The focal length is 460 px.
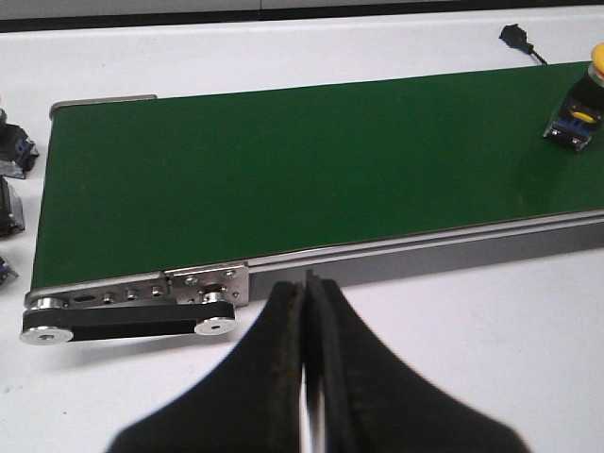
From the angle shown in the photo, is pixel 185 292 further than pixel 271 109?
No

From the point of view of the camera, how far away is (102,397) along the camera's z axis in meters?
0.310

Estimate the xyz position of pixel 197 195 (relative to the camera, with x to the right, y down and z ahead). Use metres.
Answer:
(-0.073, -0.007, 0.319)

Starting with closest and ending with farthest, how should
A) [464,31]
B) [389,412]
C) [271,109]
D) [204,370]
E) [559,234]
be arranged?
[389,412] → [204,370] → [271,109] → [559,234] → [464,31]

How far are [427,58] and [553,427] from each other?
37.7 cm

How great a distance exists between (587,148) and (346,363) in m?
0.369

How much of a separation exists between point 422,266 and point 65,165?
27.8cm

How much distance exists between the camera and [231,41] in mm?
516

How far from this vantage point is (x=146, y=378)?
12.54 inches

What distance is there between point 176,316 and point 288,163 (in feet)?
0.430

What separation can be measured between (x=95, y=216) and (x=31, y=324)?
0.246 feet

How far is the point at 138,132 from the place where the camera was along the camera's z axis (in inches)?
13.61

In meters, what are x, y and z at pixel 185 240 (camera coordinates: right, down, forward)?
(-0.076, 0.022, 0.299)

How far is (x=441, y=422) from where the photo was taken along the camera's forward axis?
0.061m

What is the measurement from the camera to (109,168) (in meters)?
0.326

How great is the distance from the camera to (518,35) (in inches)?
21.06

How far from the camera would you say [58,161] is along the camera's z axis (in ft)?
1.071

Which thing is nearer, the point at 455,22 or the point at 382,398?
the point at 382,398

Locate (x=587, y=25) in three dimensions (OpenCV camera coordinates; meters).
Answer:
(0.352, -0.222, 0.575)

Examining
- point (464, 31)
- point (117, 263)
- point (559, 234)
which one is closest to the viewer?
point (117, 263)

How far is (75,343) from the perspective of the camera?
1.075ft

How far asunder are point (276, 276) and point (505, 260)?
19.6 cm

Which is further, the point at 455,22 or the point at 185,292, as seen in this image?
the point at 455,22
